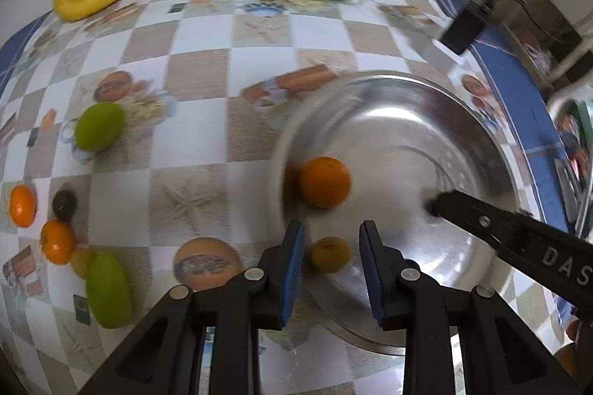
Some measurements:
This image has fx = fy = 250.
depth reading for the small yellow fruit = 153 mm.
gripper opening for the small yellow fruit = 27 mm.
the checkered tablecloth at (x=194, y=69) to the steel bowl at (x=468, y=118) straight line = 272 mm.
